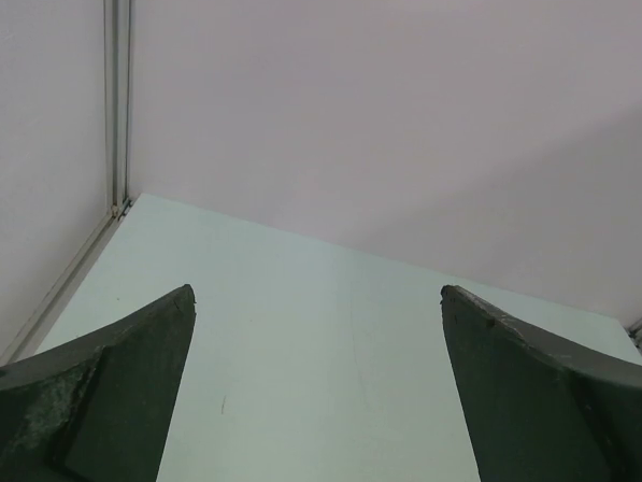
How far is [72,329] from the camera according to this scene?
0.563 metres

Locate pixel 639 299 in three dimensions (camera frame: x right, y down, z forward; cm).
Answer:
(71.4, 13.1, 92.9)

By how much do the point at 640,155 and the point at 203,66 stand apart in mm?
736

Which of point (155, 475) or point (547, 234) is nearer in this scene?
point (155, 475)

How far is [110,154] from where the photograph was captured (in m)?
0.722

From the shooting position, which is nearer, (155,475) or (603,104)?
(155,475)

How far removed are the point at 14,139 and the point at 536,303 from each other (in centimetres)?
96.4

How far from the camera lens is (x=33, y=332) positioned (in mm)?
559

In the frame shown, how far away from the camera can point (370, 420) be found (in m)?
0.596

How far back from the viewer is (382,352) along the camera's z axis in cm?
69.4

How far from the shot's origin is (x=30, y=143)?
493mm

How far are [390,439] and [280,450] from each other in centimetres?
16.0

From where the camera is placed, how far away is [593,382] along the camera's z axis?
0.066 metres

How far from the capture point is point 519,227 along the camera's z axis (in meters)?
0.814

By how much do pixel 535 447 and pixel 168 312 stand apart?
0.327 ft

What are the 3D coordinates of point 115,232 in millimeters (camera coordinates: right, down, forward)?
(-350, -14, 712)

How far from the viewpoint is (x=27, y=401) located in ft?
0.216

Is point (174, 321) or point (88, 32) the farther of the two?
point (88, 32)

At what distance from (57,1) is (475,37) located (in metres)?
0.538

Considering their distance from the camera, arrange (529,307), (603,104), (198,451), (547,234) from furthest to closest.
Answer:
1. (529,307)
2. (547,234)
3. (603,104)
4. (198,451)

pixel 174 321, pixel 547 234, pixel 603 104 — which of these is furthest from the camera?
pixel 547 234

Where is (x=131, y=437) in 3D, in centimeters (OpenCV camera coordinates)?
(-4.6, 4.8, 10.0)

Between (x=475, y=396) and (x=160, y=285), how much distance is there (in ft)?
2.036
